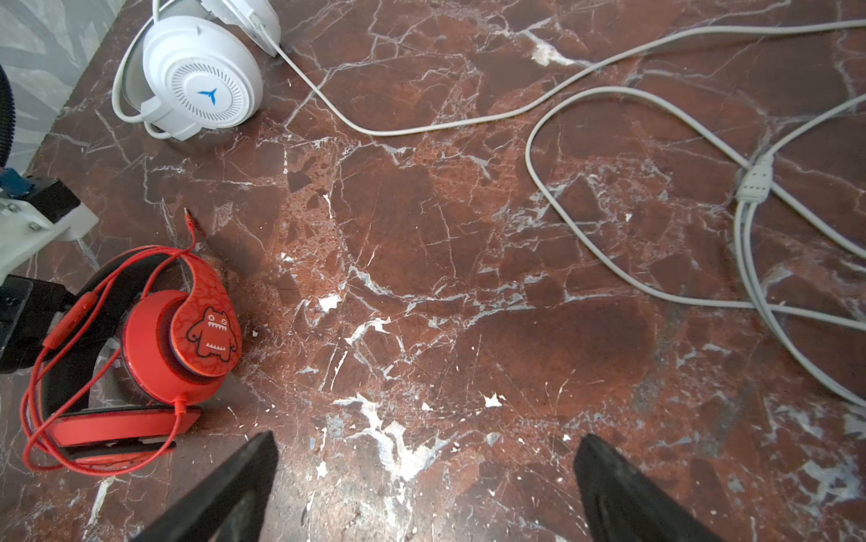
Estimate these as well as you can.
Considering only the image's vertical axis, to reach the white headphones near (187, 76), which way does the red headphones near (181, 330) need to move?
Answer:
up
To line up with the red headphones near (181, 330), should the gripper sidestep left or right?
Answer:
left
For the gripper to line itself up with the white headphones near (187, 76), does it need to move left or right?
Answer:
left
